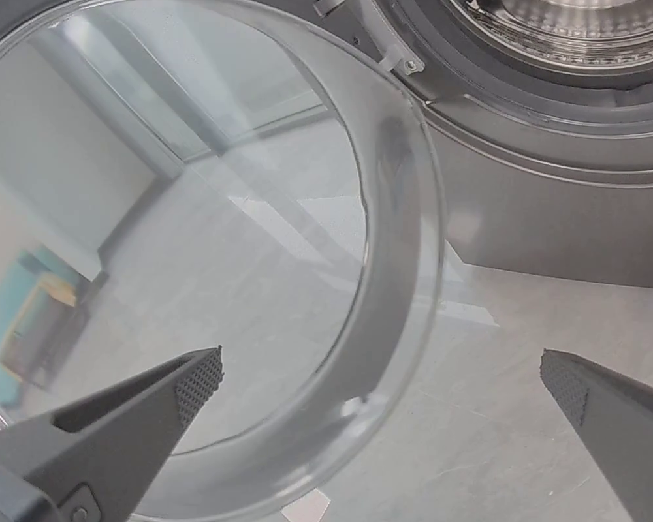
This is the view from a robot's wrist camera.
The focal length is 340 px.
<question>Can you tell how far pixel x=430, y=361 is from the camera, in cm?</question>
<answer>55.8 cm</answer>
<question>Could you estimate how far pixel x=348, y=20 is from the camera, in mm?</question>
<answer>242 mm</answer>
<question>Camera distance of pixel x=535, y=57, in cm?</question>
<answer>25.6 cm</answer>
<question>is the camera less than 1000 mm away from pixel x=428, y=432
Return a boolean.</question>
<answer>true</answer>
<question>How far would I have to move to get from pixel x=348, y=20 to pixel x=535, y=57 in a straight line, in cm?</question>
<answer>19.3 cm</answer>
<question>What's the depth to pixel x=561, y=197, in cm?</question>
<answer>31.1 cm</answer>
